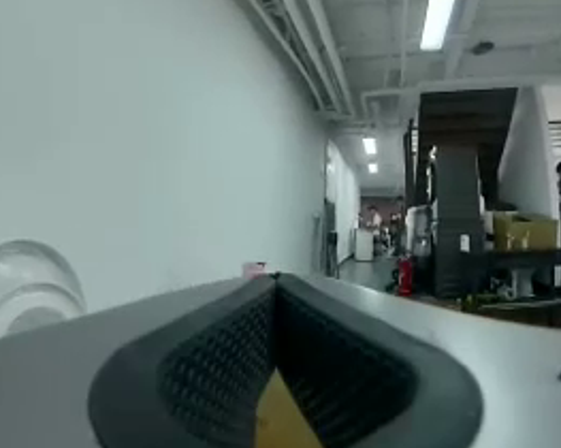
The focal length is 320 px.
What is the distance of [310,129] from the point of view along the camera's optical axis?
3.727 m

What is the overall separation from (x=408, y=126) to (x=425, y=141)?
0.611 m

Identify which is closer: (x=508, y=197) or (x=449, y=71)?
(x=449, y=71)

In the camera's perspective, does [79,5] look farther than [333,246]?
No

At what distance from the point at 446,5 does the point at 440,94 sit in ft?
6.228

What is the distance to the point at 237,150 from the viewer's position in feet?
6.463

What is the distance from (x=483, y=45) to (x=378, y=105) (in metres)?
1.845

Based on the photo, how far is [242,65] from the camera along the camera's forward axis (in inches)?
75.65

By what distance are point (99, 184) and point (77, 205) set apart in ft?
0.357

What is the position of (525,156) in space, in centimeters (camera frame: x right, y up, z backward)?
(306.2, 64.6, -342.9)

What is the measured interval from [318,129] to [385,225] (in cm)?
219.4

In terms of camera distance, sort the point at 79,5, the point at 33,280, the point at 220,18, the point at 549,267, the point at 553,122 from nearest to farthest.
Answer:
the point at 33,280 < the point at 79,5 < the point at 220,18 < the point at 549,267 < the point at 553,122

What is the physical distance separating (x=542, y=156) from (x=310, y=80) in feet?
9.316

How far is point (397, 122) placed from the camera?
14.276 feet

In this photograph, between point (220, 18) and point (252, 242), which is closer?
point (220, 18)

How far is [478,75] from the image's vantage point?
3.134m

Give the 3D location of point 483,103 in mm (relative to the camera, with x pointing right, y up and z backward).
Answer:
(2493, 1316, -3344)

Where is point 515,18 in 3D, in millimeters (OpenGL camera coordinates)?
(2143, 1659, -2078)

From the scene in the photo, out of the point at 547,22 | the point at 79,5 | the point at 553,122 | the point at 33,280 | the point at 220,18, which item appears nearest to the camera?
the point at 33,280

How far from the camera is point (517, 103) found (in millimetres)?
3355

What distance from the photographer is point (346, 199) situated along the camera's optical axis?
16.349 feet

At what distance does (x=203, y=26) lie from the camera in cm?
145.2

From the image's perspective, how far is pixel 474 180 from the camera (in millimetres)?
3254
